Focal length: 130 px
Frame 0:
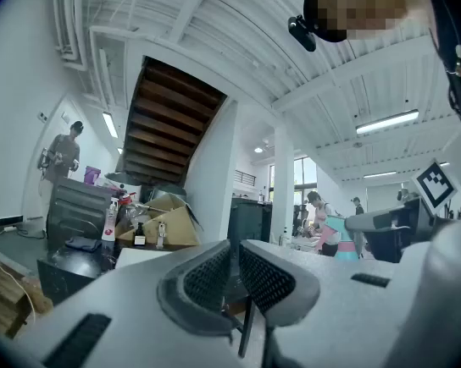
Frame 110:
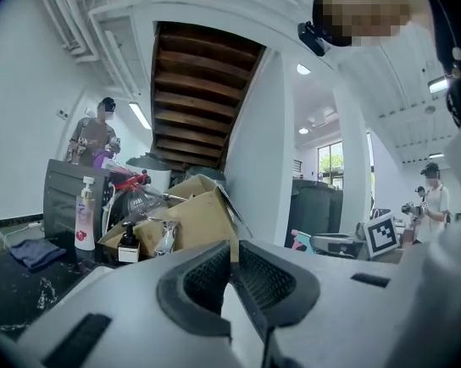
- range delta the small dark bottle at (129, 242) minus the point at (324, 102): -11.0ft
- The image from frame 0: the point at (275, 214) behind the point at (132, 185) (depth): 1.1ft
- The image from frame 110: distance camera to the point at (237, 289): 1.1ft
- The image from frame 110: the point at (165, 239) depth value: 1.1ft
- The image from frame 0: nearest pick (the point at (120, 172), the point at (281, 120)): the point at (120, 172)
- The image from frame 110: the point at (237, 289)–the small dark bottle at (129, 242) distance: 1.2ft
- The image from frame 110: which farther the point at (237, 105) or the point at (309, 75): the point at (309, 75)
